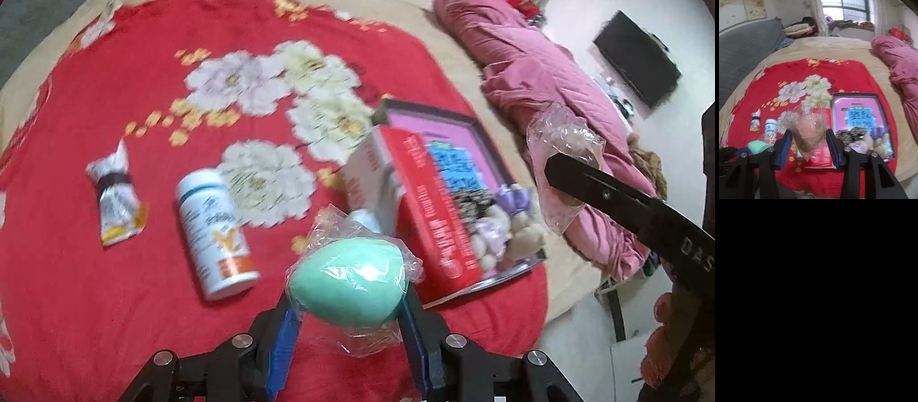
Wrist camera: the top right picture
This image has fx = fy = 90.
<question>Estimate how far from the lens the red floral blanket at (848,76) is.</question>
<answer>It's about 53.5 cm away.</answer>
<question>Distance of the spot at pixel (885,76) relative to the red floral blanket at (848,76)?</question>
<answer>Best guess: 32.8 cm.</answer>
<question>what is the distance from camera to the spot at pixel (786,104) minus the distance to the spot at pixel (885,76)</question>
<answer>Around -13.5 cm, I think.</answer>
